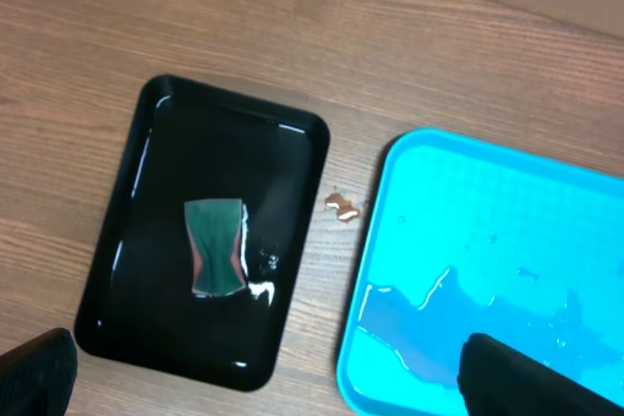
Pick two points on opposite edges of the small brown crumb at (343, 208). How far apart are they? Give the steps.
True span ≈ 3.6 cm
Endpoints: (329, 195), (354, 218)
Apparent span = sqrt((354 - 329)^2 + (218 - 195)^2) = 34 px
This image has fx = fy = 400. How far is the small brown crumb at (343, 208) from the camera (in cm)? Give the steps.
Distance = focal length * true span / apparent span = 400 * 3.6 / 34 = 42.4 cm
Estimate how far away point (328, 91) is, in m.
0.431
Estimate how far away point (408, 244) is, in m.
0.423
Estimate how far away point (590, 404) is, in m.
0.062
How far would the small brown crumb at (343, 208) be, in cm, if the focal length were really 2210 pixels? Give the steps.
Distance = focal length * true span / apparent span = 2210 * 3.6 / 34 = 234.0 cm
